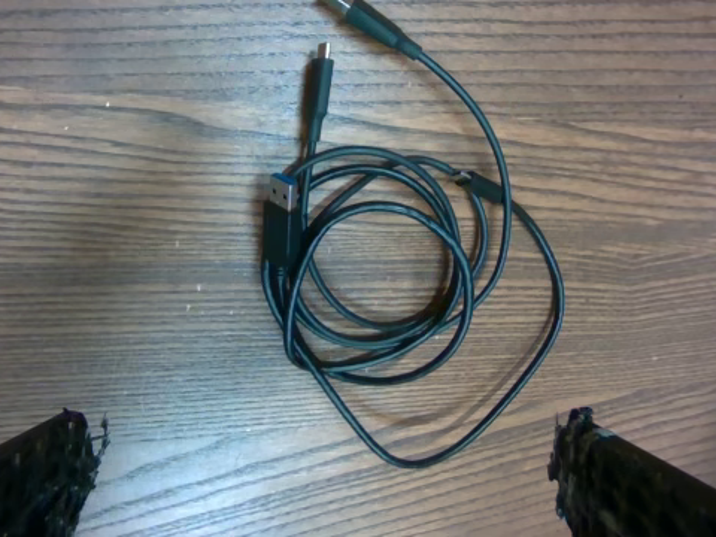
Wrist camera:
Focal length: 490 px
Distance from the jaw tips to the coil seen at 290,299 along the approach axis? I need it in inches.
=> 4.8in from the fingertips.
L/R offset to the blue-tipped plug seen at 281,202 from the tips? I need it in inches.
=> 0.8in to the left to line up with the blue-tipped plug seen at 281,202.
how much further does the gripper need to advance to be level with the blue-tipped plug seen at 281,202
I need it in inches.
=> 4.8in ahead.
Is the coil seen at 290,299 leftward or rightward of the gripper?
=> Left.
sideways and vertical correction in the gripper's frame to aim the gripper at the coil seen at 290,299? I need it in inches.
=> The in-plane displacement from the gripper axis to the coil seen at 290,299 amounts to 0.7in to the left and 1.5in down.
